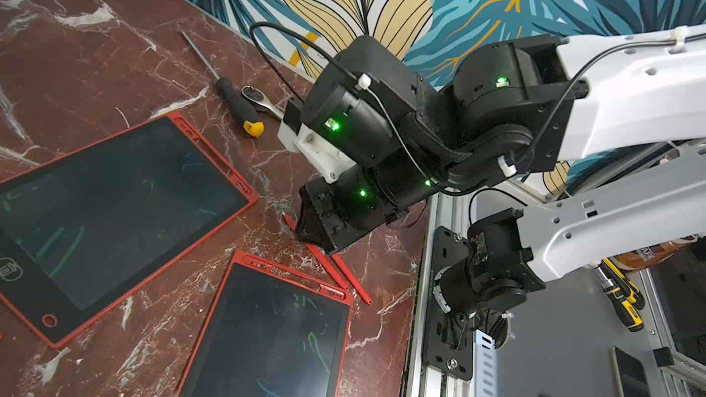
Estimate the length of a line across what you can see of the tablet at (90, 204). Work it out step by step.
True size ≈ 14.3 cm
Edges: (57, 159), (147, 280)
Size in the image = √((147 - 57)² + (280 - 159)²) = 151 px
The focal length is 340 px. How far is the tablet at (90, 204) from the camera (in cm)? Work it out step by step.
Distance from the camera = focal length × true size / size in the image = 340 × 14.3 / 151 = 32.2 cm
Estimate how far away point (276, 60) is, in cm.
54.5
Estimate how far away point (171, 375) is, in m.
0.29
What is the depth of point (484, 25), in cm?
50.9
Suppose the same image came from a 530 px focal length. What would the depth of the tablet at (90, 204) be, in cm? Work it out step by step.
Distance from the camera = focal length × true size / size in the image = 530 × 14.3 / 151 = 50.2 cm
